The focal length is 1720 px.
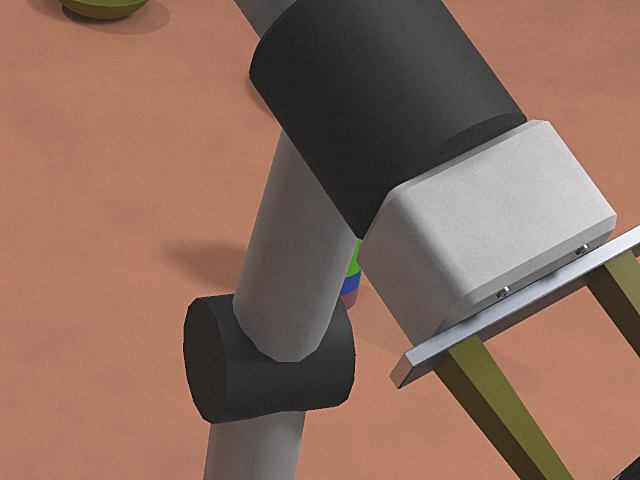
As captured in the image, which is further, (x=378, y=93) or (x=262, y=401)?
(x=262, y=401)

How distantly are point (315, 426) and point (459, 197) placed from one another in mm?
535

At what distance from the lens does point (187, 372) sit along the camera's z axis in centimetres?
89.4

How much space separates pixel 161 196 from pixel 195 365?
16.85 inches

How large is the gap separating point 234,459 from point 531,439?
361mm

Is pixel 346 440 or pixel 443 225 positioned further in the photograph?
pixel 346 440

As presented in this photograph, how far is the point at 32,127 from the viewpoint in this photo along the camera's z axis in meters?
1.36

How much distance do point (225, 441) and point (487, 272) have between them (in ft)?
1.19

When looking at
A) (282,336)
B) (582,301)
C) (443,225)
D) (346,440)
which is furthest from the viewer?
(582,301)

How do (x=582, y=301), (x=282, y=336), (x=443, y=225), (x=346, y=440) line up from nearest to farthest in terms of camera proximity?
(x=443, y=225) < (x=282, y=336) < (x=346, y=440) < (x=582, y=301)

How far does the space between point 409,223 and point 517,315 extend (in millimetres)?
52

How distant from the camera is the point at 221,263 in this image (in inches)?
48.28

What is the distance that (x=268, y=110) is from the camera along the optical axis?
4.721 feet

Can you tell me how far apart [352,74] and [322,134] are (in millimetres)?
23

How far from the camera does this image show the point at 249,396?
0.85 metres

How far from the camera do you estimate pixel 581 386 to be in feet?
3.80

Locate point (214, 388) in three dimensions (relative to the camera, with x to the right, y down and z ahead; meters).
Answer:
(-0.053, 0.074, 0.858)

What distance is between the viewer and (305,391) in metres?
0.86

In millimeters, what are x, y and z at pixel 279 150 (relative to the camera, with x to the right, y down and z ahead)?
(-18, -41, 780)

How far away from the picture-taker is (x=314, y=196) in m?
0.77

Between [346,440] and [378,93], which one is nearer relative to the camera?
[378,93]

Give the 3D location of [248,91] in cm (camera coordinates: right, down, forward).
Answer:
(-6.1, -12.7, 146.4)

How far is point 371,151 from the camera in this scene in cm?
56.9
